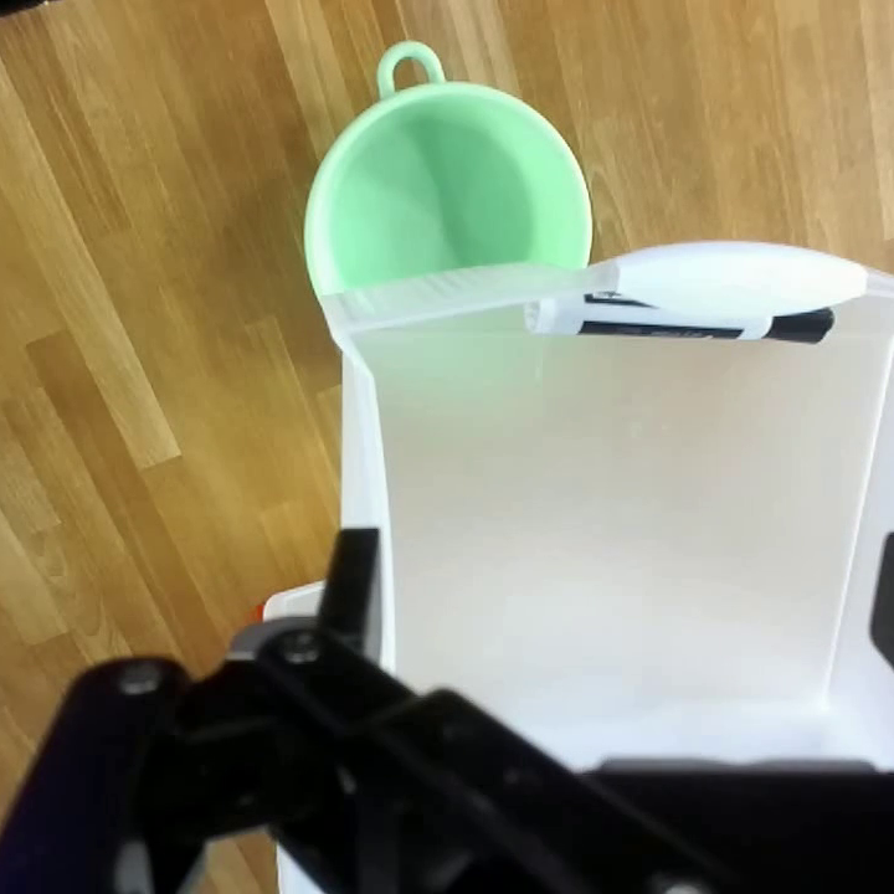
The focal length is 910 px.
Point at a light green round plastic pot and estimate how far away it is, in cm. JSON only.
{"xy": [448, 190], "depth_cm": 52.6}
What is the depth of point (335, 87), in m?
0.50
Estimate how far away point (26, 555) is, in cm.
54.6
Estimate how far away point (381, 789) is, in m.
0.09
